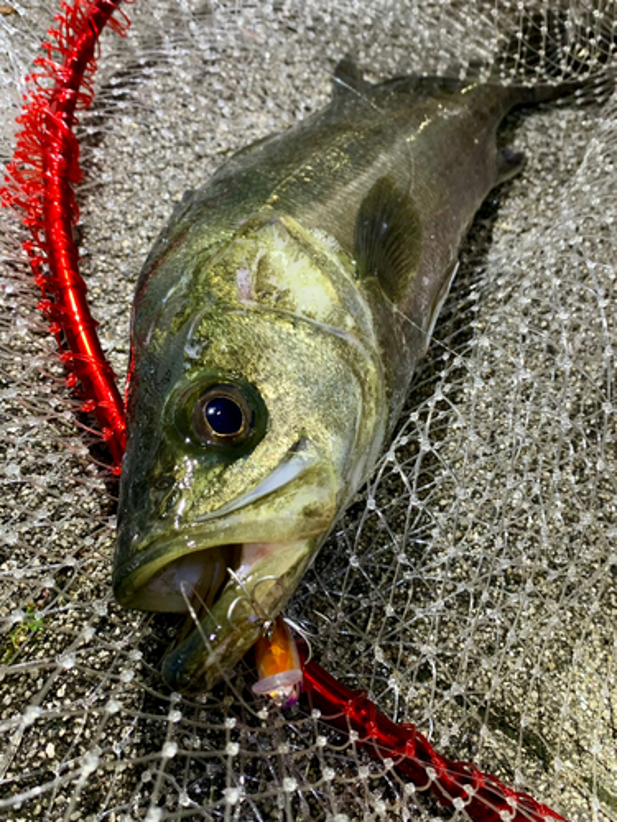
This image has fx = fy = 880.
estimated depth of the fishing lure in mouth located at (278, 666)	29.1 cm
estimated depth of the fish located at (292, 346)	30.0 cm
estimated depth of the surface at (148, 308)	31.8 cm
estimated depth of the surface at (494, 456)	36.5 cm
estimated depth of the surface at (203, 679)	27.3 cm
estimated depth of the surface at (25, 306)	37.1 cm
